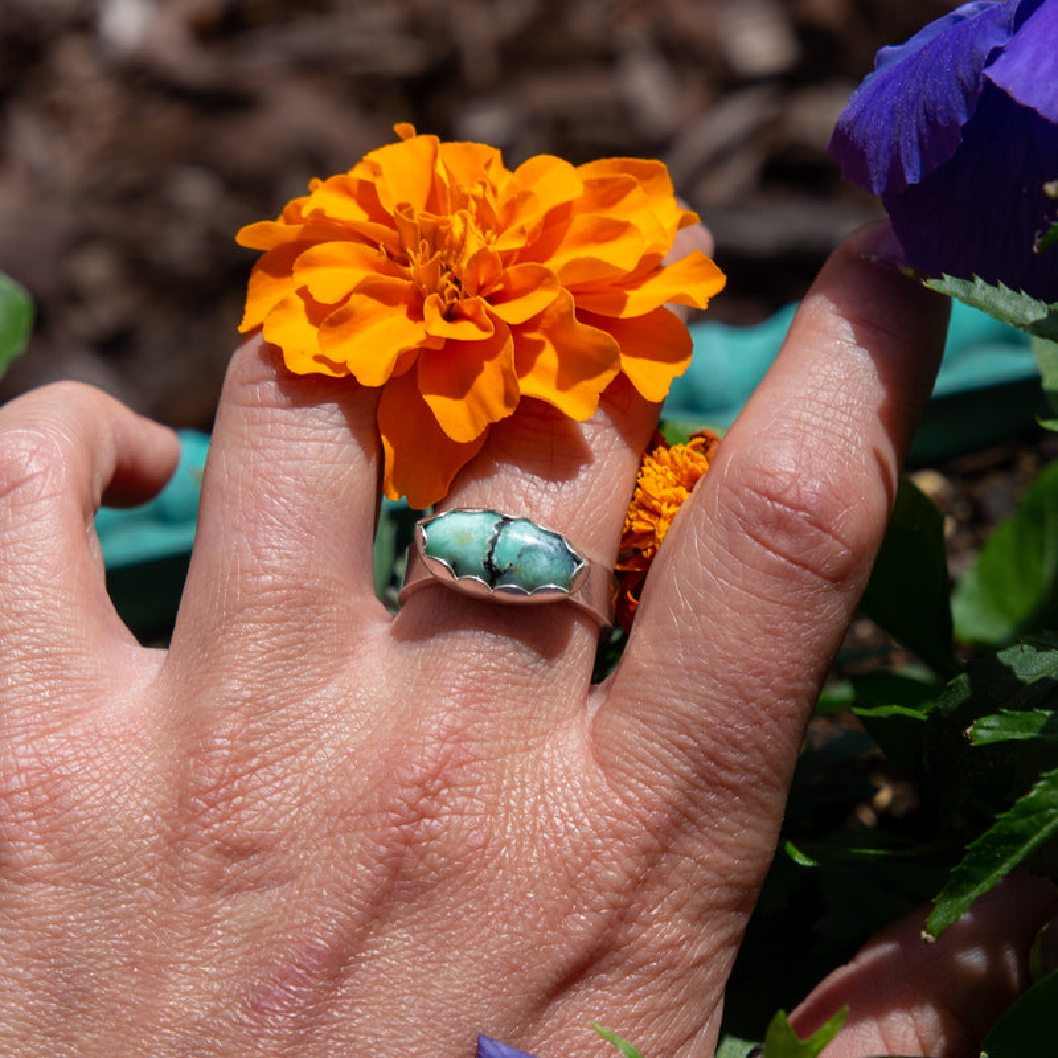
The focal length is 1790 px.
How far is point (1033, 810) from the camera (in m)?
0.149
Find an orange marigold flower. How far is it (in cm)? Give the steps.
Position in the image: (476, 291)
Edges: (246, 307), (722, 275)
Apparent span = sqrt((722 - 246)^2 + (307 - 275)^2) = 477 px
Actual span ≈ 4.7 cm
Depth = focal length * actual span / apparent span = 1790 * 4.7 / 477 = 17.6 cm
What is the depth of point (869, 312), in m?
0.178
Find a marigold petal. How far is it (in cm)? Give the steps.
Position in the image: (657, 288)
Edges: (577, 306), (722, 274)
Apparent span = sqrt((722 - 577)^2 + (306 - 274)^2) = 148 px
Actual span ≈ 1.5 cm
Depth = focal length * actual span / apparent span = 1790 * 1.5 / 148 = 18.1 cm
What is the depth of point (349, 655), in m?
0.184
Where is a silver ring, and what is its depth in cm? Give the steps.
Position in the image: (507, 562)
Edges: (411, 544), (612, 586)
Apparent span = sqrt((612 - 411)^2 + (586 - 544)^2) = 205 px
Actual span ≈ 2.0 cm
Depth = focal length * actual span / apparent span = 1790 * 2.0 / 205 = 17.5 cm
